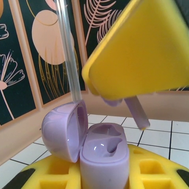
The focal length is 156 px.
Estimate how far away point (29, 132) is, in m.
0.641
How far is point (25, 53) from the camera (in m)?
0.622
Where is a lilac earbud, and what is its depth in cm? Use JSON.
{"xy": [135, 111], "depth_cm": 7.4}
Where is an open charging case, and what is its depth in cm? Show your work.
Location: (104, 151)
Endpoints: (56, 108), (126, 182)
Size in the image = sqrt((126 - 56)**2 + (182 - 108)**2) = 102 px
Real size ~ 4.4 cm
Depth = focal length * real size / size in the image = 156 * 4.4 / 102 = 6.7 cm
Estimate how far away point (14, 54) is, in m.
0.579
